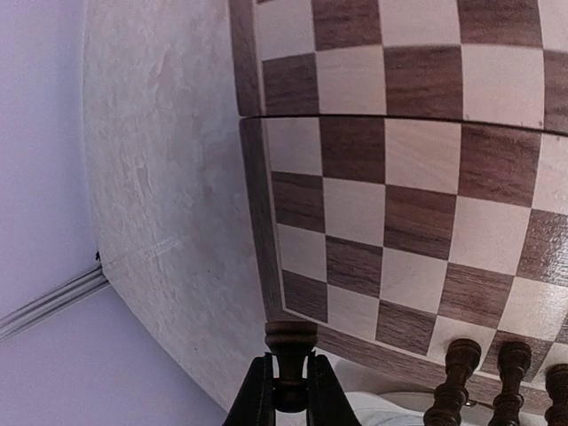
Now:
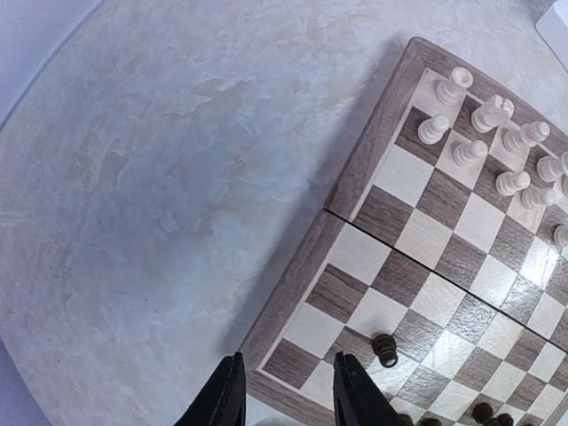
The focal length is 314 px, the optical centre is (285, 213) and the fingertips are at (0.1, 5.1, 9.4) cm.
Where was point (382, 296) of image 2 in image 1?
[342, 183]
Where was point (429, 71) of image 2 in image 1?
out of view
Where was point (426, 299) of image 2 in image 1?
[401, 160]
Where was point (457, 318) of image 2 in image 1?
[469, 170]
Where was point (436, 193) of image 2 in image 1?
[329, 15]
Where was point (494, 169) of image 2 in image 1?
out of view
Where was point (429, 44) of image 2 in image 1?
out of view
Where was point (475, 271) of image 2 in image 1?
[454, 81]
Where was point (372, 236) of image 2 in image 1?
[290, 116]
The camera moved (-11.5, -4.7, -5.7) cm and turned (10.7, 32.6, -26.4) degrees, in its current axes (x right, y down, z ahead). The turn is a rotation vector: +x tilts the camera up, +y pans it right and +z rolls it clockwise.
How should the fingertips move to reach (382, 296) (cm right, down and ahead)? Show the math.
Match in image 1: (342, 183)
Lens distortion: small
Without the rotation = (342, 183) rotated by (-10.7, -32.6, 26.4) degrees = (156, 228)
Parallax in x = 156 - 382 = -226 px
Pixels from centre = 156 - 285 = -129 px
Depth = (focal length * move right - pixels from centre * move ahead) / parallax = (314 * (-11.5) - (-129) * (-5.7)) / (-226) = (-3611 - 735.3) / (-226) = -4346.3 / (-226) = 19.2 cm
Right of the camera ~ 6.3 cm
Down from the camera ~ 5.4 cm
Offset = (right, down, depth) - fingertips = (6.3, 5.4, 19.2) - (0.1, 5.1, 9.4) = (6.2, 0.3, 9.8) cm
Is that point where the fingertips would close? no
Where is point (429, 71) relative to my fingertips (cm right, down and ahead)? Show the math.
Match in image 1: out of view, so can't triangulate
Depth by eye ~ 18.5 cm
Right of the camera ~ 9.9 cm
Down from the camera ~ -9.7 cm
Offset = (right, down, depth) - fingertips = (9.9, -9.7, 18.5) - (0.1, 5.1, 9.4) = (9.8, -14.8, 9.1) cm
Is that point where the fingertips would close? no
